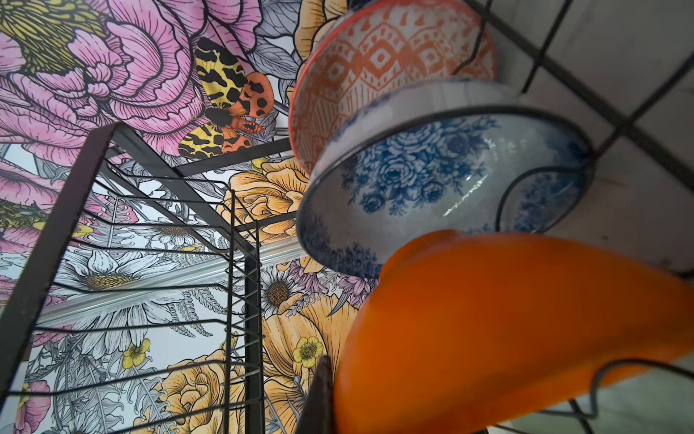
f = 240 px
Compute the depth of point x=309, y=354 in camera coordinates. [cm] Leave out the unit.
52.9
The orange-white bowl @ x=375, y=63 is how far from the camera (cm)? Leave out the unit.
11.4
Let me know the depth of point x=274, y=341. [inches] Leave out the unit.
21.5
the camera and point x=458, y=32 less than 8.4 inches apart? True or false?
True
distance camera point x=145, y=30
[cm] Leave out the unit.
20.4
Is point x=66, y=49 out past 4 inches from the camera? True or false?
True
